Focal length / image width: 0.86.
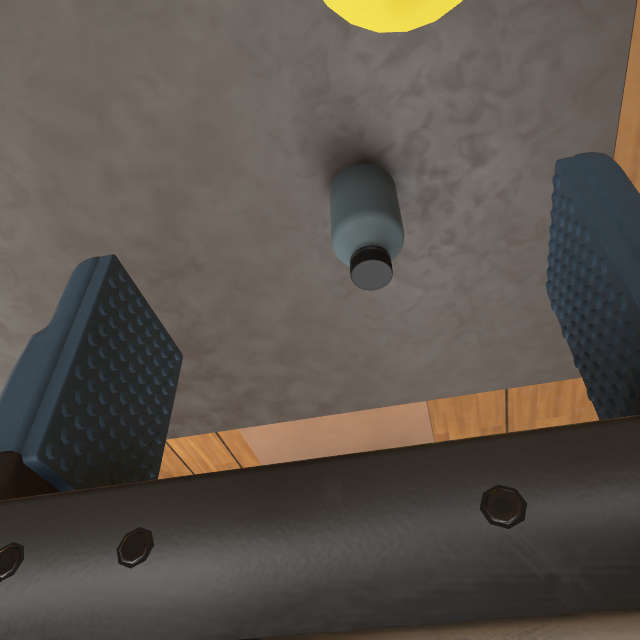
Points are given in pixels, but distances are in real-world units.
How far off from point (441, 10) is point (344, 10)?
0.169 feet

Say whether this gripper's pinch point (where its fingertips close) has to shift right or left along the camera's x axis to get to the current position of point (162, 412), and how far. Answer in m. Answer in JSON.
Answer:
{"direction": "left", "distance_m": 0.043}

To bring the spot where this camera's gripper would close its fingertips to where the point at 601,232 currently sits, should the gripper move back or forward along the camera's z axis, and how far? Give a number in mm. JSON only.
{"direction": "back", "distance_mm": 38}

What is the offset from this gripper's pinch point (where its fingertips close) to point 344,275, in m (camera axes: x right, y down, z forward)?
(0.027, -0.046, 0.586)

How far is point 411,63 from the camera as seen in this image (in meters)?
0.522

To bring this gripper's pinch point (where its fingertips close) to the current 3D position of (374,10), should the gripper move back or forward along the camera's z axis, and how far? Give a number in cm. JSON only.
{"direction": "forward", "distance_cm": 16.5}

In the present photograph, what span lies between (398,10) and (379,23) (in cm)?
1.2

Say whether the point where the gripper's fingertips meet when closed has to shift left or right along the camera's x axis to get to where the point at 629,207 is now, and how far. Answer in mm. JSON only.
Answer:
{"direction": "right", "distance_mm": 48}

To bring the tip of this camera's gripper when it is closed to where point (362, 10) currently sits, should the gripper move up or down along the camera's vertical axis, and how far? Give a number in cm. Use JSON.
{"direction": "up", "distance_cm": 15.3}

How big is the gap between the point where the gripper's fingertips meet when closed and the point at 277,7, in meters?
0.443

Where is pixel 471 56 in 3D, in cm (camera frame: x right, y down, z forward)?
(14.1, -24.5, 51.8)

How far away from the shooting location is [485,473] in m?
0.063

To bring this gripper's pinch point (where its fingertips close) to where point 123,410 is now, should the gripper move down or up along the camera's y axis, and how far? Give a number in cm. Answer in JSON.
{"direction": "down", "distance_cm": 3.0}

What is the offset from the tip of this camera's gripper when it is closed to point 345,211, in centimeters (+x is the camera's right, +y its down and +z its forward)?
(2.1, -9.6, 41.8)

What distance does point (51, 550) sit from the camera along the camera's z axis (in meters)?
0.070

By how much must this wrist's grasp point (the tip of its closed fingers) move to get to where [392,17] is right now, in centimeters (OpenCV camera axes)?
(3.4, -15.1, 16.7)

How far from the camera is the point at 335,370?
861 mm

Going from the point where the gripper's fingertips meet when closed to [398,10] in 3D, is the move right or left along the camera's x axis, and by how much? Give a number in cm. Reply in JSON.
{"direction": "right", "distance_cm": 3.7}

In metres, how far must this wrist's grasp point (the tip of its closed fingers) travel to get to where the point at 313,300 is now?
0.619
